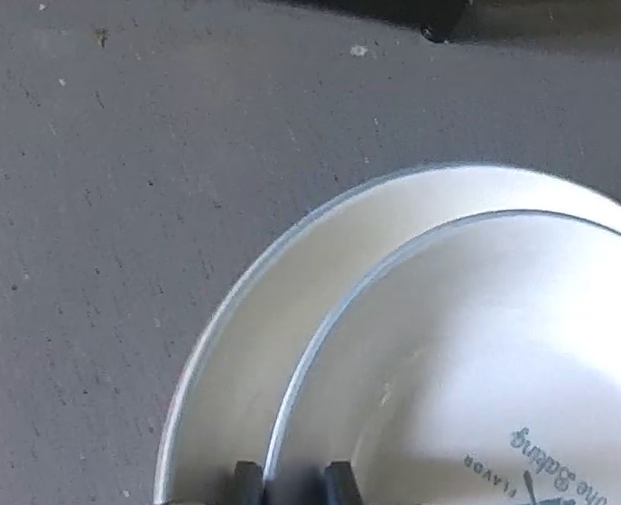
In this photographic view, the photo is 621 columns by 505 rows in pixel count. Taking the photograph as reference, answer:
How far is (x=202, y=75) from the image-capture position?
0.790 ft

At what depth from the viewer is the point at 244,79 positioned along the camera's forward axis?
9.60 inches

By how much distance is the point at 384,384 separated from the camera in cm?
16.9

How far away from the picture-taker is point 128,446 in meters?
0.185

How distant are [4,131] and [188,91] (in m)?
0.067

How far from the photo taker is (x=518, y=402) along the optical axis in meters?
0.187

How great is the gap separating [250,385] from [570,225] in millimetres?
101

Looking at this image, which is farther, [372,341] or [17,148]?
[17,148]

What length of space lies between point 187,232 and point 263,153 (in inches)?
1.61

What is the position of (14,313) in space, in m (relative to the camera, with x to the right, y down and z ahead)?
(-0.091, 0.017, 0.192)

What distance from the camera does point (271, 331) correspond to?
15.4cm

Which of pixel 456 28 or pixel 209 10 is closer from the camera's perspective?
pixel 209 10

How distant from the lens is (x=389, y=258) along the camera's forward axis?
16.4 cm

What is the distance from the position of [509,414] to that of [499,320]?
0.028 meters

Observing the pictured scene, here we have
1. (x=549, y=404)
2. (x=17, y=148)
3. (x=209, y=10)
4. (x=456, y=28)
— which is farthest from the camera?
(x=456, y=28)

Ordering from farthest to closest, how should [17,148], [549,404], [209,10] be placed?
[209,10]
[17,148]
[549,404]

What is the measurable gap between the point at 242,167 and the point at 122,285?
0.059 meters

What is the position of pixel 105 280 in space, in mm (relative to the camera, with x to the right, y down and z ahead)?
(-64, 8, 203)

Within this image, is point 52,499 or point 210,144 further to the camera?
point 210,144

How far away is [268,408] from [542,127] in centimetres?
19.0

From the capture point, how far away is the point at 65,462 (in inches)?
7.04

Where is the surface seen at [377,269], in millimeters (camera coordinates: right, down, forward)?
(16, 4, 162)

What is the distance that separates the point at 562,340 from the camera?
193 millimetres
